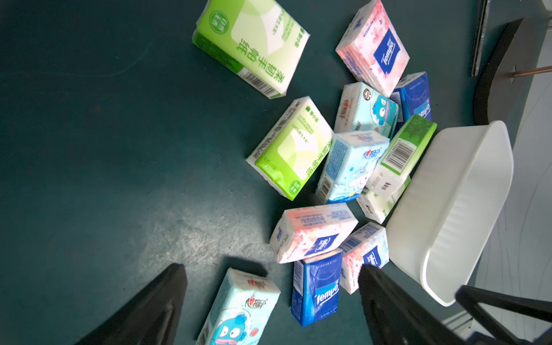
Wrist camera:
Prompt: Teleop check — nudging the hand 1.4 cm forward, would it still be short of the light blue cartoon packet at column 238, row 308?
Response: Yep

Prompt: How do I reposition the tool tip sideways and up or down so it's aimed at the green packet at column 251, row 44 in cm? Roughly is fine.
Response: Left: 2 cm / up: 10 cm

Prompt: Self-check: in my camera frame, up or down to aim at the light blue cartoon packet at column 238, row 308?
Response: Down

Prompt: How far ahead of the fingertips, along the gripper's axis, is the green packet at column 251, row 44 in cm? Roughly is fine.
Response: 9 cm

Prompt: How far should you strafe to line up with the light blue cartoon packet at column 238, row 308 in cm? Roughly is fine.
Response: Left: 3 cm

